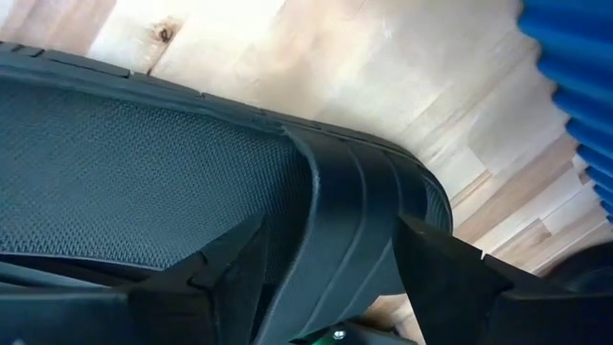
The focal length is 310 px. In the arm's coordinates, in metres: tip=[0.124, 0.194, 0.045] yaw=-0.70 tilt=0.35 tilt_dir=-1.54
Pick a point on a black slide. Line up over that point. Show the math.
Black slide: pixel (286, 200)
Going straight down, the gripper lands at: (337, 228)
Error right in the picture ≈ -0.012 m
Error up in the picture ≈ -0.011 m, after correcting for the viewing angle (in raw pixels, the point is above the landing spot)
Picture right, in the arm's axes = (cos(yaw), sin(yaw)) = (cos(-0.70), sin(-0.70)) = (0.765, -0.644)
Picture up, in the arm's axes = (-sin(yaw), cos(yaw)) = (0.644, 0.765)
Move = error right × picture right + error up × picture up = -0.012 × (0.765, -0.644) + (-0.011) × (0.644, 0.765) = (-0.016, -0.001) m
Goal = tip + move = (0.124, 0.194) + (-0.016, -0.001) = (0.108, 0.193) m
Distance to move = √((-0.016)² + (-0.001)²) = 0.016 m
Lined up before moving (within 0.02 m)? 0.016 < 0.02, so yes
